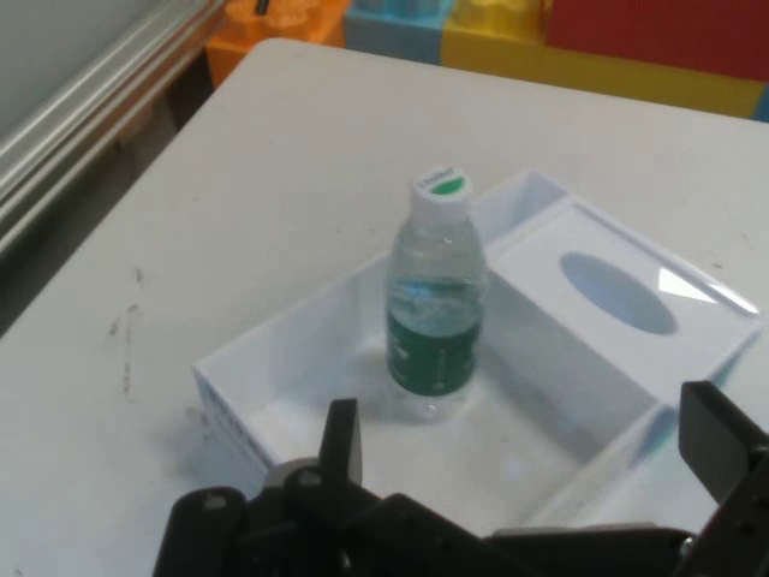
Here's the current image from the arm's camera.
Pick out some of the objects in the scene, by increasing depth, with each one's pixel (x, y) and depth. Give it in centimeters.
1. plastic water bottle: [436, 281]; 40.3 cm
2. white storage box: [592, 331]; 45.5 cm
3. red toy block: [731, 37]; 96.1 cm
4. orange toy block: [320, 22]; 105.6 cm
5. yellow toy block: [501, 37]; 105.6 cm
6. blue toy block: [405, 29]; 108.7 cm

